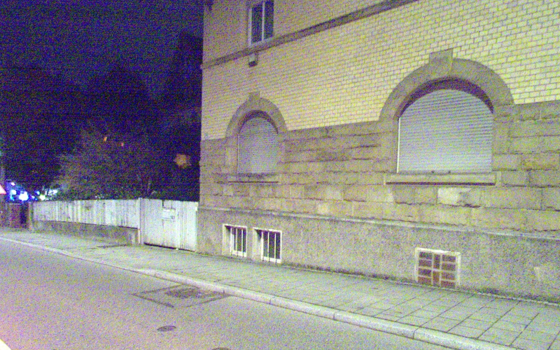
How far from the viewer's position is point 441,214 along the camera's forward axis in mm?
6161

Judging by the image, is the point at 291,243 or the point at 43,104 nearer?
the point at 291,243

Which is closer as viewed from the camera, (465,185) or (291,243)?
(465,185)

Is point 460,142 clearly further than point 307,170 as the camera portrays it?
No

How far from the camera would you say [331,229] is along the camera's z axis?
305 inches

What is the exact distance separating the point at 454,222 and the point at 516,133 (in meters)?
1.55

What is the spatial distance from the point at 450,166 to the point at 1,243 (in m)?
18.2

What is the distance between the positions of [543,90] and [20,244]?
1745 cm

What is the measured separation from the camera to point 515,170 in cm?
539

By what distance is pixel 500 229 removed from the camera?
5.46 metres

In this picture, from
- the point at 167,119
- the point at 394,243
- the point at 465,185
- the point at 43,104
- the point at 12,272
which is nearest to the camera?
the point at 465,185

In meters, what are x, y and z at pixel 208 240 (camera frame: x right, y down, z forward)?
(-1.88, 1.70, 10.70)

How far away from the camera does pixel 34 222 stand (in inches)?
881

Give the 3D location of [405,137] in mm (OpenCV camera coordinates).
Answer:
(2237, -648, 6941)

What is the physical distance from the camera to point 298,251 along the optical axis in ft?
27.3

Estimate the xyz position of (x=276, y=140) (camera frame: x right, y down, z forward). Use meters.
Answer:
(-0.06, -0.78, 9.37)

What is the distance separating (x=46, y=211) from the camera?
69.1ft

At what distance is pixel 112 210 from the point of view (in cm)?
1525

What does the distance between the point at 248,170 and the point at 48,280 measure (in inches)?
187

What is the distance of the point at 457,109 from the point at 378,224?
7.56 ft

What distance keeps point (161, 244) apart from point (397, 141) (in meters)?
8.66

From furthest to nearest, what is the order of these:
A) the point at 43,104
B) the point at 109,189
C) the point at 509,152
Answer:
the point at 43,104 → the point at 109,189 → the point at 509,152

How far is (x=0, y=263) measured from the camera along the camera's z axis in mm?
10962
